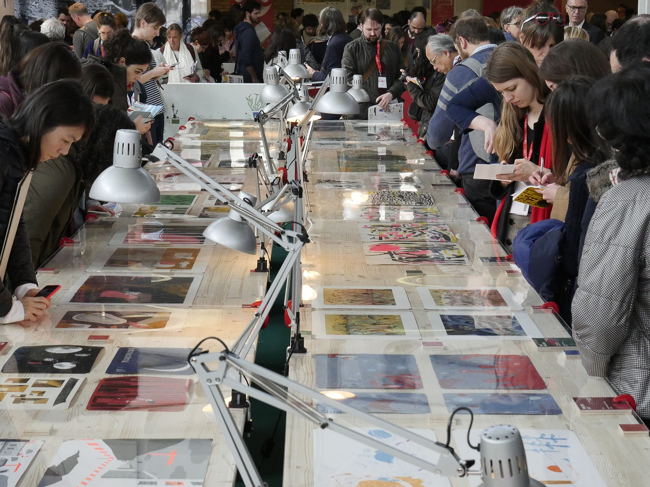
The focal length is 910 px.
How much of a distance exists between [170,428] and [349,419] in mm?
409

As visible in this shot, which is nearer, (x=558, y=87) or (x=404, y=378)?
(x=404, y=378)

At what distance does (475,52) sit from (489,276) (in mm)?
2254

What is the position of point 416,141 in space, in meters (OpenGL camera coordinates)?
(0.64, 0.72, -6.45)

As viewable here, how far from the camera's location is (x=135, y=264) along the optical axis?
11.2 feet

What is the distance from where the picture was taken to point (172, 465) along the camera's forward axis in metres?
1.91

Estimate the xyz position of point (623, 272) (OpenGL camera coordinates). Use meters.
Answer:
(0.68, -0.07, -2.11)

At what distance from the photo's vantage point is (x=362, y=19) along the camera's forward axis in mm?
7509

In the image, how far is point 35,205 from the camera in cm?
346

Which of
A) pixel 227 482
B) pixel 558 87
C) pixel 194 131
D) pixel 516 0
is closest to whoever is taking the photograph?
pixel 227 482

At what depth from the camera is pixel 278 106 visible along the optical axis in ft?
12.4

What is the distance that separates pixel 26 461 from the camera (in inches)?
75.1

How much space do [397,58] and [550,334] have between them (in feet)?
16.7

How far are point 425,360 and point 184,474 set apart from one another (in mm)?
845

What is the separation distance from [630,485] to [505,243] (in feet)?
7.15

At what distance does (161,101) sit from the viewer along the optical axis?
7.49 meters

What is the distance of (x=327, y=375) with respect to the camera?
237 centimetres

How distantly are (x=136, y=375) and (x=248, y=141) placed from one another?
14.4 ft

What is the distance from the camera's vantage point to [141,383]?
2327mm

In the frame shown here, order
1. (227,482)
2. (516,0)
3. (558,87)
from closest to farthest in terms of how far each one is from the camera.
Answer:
1. (227,482)
2. (558,87)
3. (516,0)

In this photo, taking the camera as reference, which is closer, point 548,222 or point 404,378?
point 404,378

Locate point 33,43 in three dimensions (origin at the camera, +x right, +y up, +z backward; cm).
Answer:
(-152, 104, -469)

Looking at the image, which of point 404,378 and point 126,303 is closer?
point 404,378
